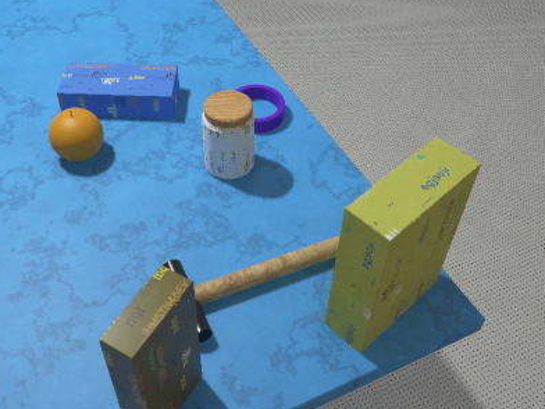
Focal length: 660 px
**am i right that the point at x=396, y=142 is further from camera than the point at x=281, y=273
Write 1 for yes and 0 for no.**
1

**Work out how far the box at x=396, y=241 is from the jar at x=228, y=134. Answer in inches. Tell me briefly.**
Roughly 13.1 inches.

**How far away from the viewer does the box at x=396, y=241 sit in inches? Tell me briefly.**
24.9 inches or so.

**Is the point at x=253, y=184 nearer than 20 inches to the camera or not? Write 1 for yes and 0 for no.**
0

